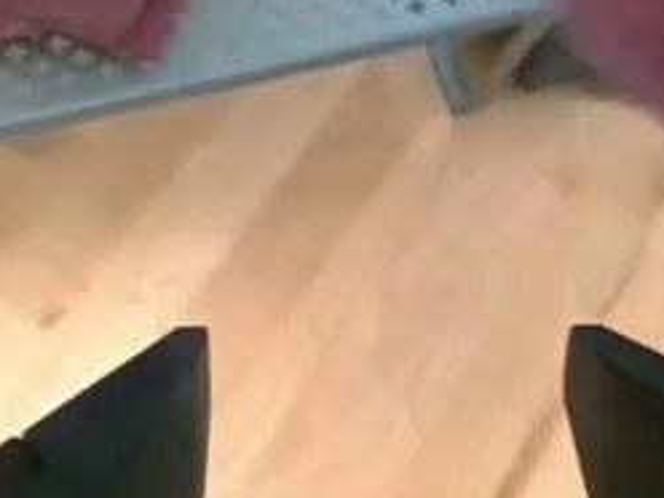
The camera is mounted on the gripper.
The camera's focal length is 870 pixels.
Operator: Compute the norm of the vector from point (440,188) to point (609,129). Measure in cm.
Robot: Roughly 11.5 cm in a straight line.
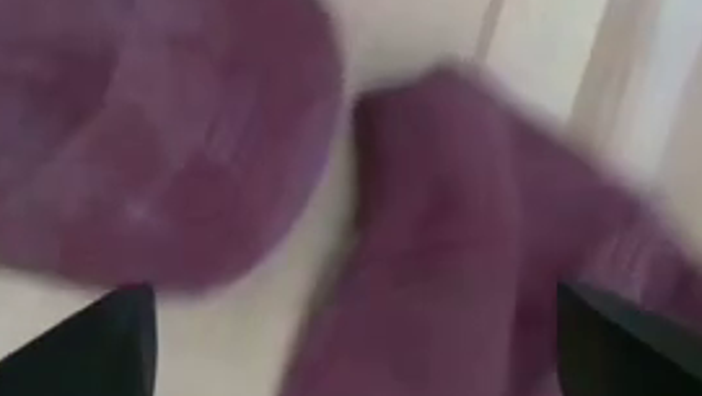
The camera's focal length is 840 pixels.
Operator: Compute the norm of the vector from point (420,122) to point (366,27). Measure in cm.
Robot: Roughly 4.6 cm in a straight line.
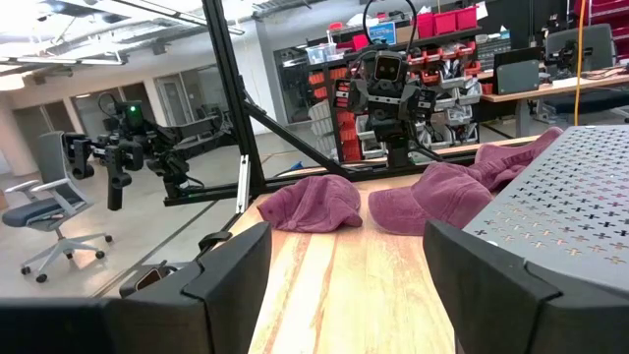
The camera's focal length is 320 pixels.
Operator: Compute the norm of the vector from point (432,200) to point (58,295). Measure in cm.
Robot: Roughly 312.0 cm in a straight line.
